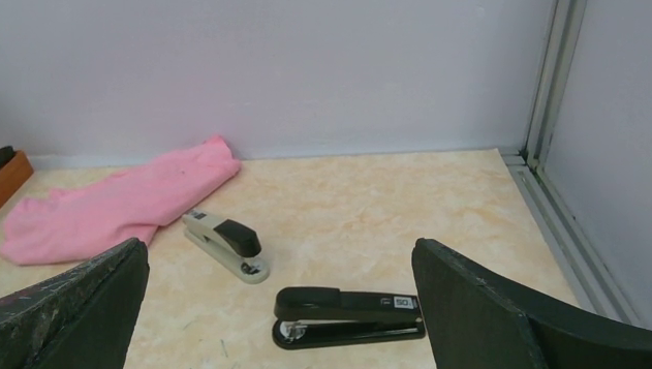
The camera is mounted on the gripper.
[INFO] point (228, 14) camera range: 25.9 inches
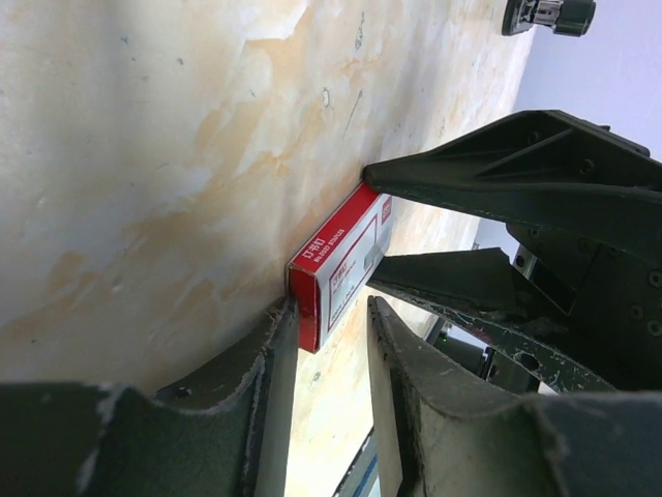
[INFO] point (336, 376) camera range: 9.4 inches
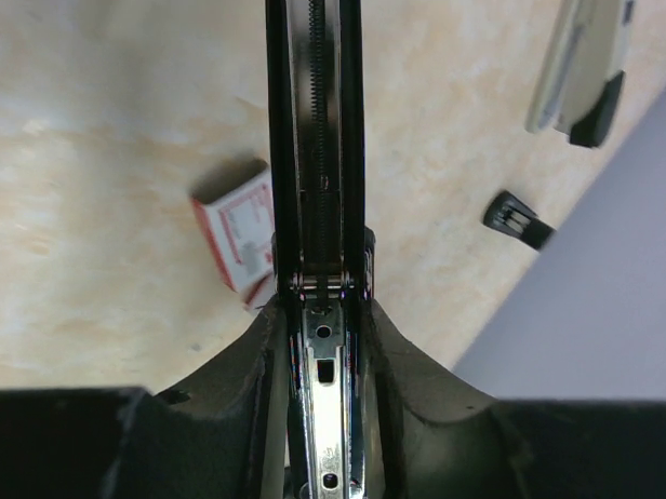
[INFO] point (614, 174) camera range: 30.0 inches
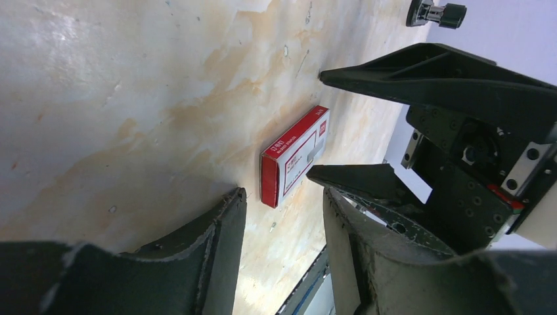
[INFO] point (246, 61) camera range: 4.6 inches
